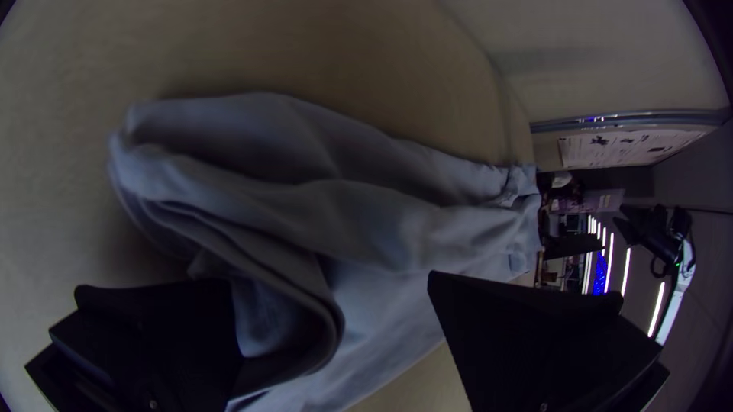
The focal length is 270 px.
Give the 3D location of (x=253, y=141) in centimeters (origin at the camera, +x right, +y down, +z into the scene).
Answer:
(-3.8, -2.7, 9.9)

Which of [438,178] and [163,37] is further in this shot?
[438,178]

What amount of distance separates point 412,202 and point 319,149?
69 millimetres

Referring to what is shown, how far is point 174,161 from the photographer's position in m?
0.076

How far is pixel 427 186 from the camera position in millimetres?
183

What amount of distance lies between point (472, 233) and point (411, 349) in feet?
0.368

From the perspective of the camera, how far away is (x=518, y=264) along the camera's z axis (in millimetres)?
365

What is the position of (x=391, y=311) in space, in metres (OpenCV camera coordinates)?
(0.025, 0.061, 0.148)

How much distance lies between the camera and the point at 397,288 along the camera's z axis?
146 millimetres

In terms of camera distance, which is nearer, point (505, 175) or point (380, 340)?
point (380, 340)

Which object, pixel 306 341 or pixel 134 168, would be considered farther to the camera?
pixel 306 341

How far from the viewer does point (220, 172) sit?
0.290 feet

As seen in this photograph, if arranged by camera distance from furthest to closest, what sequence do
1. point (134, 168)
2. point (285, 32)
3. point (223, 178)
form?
1. point (285, 32)
2. point (223, 178)
3. point (134, 168)

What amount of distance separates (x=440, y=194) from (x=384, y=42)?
0.129 meters

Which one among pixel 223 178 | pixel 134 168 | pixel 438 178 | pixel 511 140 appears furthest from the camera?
pixel 511 140

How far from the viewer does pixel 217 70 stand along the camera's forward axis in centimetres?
9.6

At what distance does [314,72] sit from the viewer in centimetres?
13.3

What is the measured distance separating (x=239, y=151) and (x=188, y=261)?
4.8 cm

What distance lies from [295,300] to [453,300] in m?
0.060

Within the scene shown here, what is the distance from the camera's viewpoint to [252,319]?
93mm

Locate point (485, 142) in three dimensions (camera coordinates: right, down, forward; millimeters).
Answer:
(191, -94, 329)

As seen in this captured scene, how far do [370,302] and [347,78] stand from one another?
0.436ft

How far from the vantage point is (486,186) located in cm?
28.4
